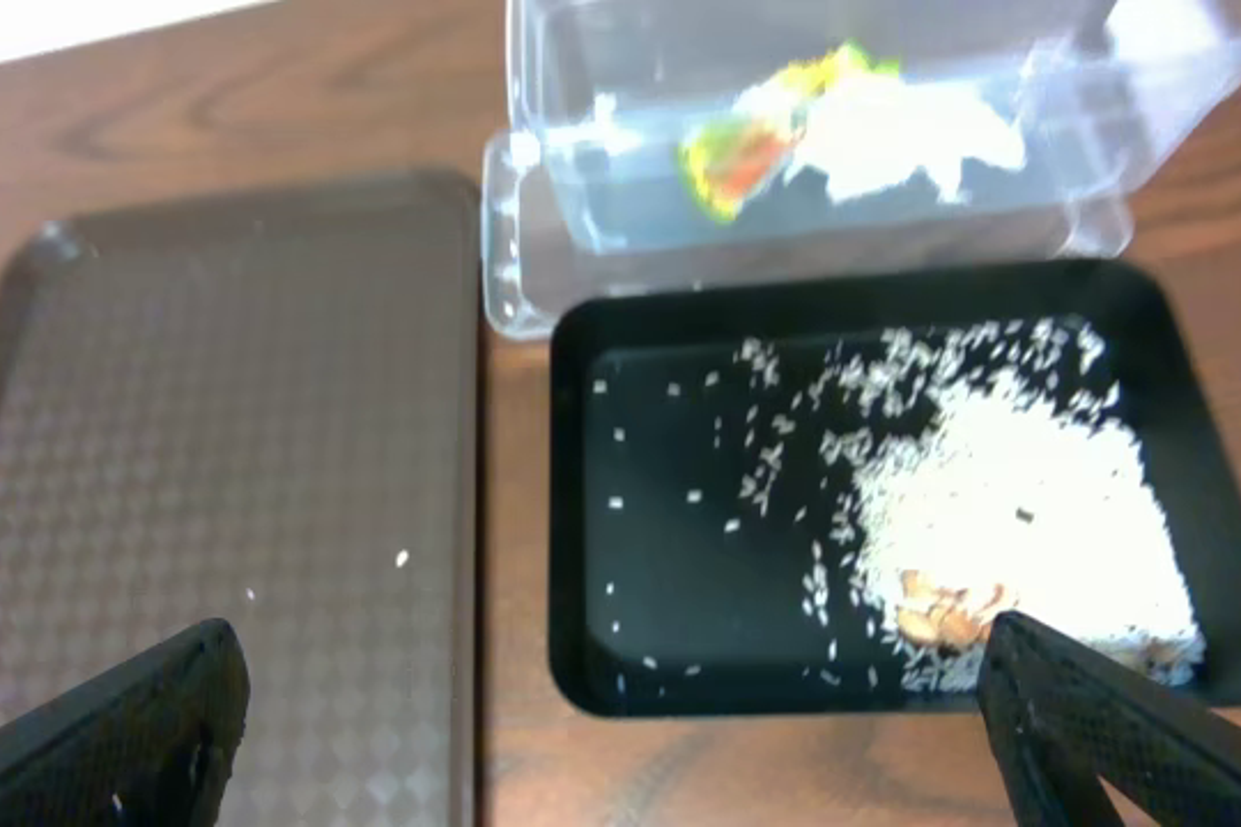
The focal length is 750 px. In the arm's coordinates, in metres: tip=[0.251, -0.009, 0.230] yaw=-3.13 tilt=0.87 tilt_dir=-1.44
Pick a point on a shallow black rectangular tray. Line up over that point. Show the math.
Shallow black rectangular tray: at (713, 651)
Where the gripper would land: (681, 730)
Gap right in the picture ≈ 0.015 m
Gap up in the picture ≈ 0.032 m
Picture right, in the arm's axes = (cos(yaw), sin(yaw)) = (cos(-3.13), sin(-3.13)) = (-1.000, -0.012)
Picture up, in the arm's axes = (-sin(yaw), cos(yaw)) = (0.012, -1.000)
Move = gap right · picture right + gap up · picture up = 0.015 · (-1.000, -0.012) + 0.032 · (0.012, -1.000) = (-0.015, -0.032) m
New position = tip + move = (0.251, -0.009) + (-0.015, -0.032) = (0.236, -0.041) m
Length of the move = √((-0.015)² + (-0.032)²) = 0.035 m
Lined up before moving (within 0.02 m)? 0.035 ≥ 0.02, so no
